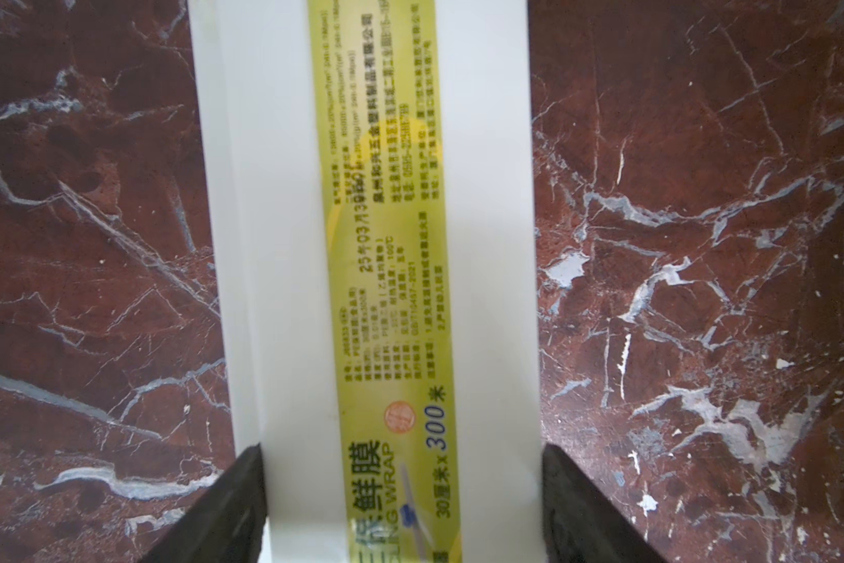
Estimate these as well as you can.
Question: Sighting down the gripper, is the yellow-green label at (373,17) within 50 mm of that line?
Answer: Nope.

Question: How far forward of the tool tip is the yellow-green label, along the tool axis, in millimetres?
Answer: 34

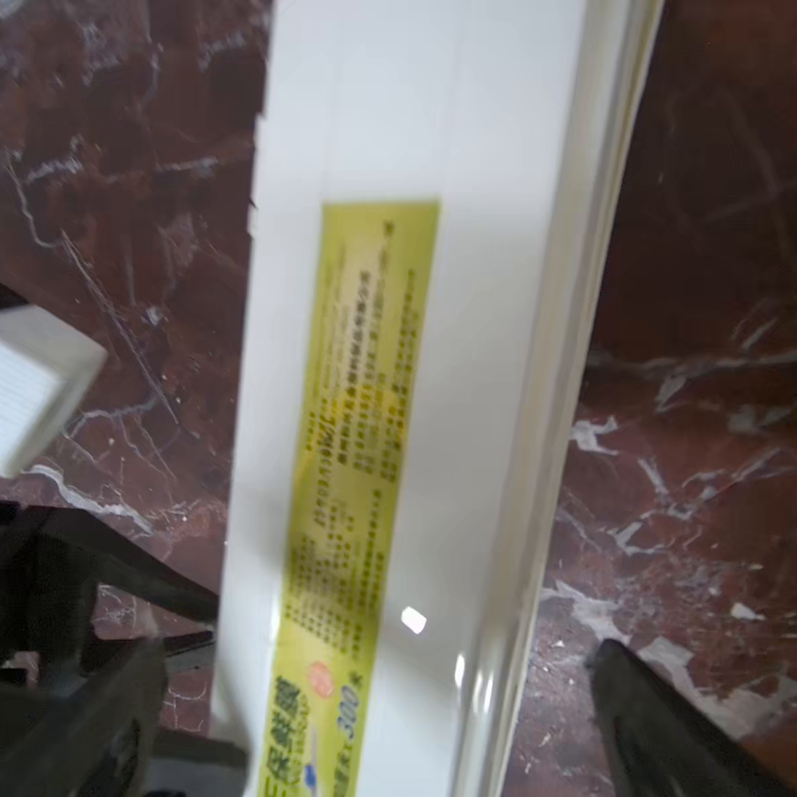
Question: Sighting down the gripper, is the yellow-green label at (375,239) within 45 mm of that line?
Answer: Nope.

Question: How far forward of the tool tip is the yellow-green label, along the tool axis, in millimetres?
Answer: 39

